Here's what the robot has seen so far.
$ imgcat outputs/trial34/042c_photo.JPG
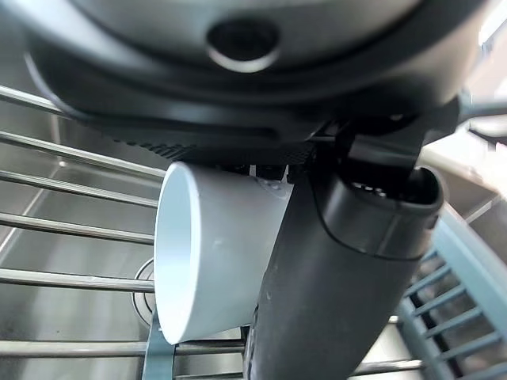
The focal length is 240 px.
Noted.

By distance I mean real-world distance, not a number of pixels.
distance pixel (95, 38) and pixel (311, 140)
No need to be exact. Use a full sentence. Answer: In the real scene, pixel (95, 38) and pixel (311, 140) are separated by 51 millimeters, point to point.
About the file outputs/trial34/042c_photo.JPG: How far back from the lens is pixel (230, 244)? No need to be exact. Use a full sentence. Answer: Looking through the camera, pixel (230, 244) is about 90 millimeters away.
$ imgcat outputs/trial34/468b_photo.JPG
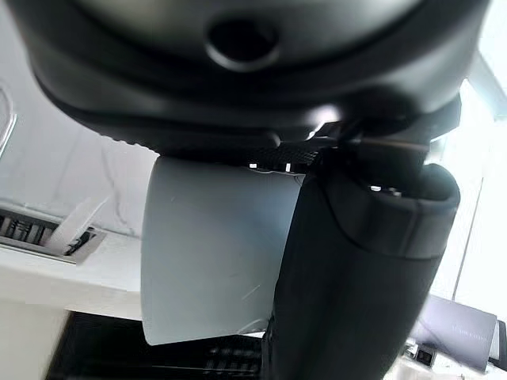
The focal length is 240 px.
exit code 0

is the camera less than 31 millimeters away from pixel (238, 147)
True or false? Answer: False.
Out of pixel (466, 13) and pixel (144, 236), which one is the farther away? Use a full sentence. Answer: Of pixel (466, 13) and pixel (144, 236), the more remote from the camera is pixel (144, 236).
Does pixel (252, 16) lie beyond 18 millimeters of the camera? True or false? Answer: True.
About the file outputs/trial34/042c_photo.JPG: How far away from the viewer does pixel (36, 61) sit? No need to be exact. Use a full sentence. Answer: Pixel (36, 61) is at a depth of 43 millimeters.
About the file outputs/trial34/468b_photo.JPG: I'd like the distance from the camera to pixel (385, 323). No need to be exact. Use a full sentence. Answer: The distance between the lens and pixel (385, 323) is 66 millimeters.
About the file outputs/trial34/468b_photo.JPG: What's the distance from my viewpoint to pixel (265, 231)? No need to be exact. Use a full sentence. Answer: Seen from the camera, pixel (265, 231) lies at a depth of 90 millimeters.
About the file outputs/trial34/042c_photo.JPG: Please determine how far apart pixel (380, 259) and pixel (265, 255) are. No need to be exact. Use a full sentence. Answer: Measured in 3D, the distance from pixel (380, 259) to pixel (265, 255) is 47 millimeters.
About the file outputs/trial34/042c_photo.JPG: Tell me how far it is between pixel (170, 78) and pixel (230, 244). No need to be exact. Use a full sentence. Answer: The vector from pixel (170, 78) to pixel (230, 244) has a length of 60 millimeters.
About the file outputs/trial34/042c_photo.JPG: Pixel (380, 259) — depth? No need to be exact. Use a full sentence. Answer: Pixel (380, 259) lies at roughly 56 millimeters from the camera.
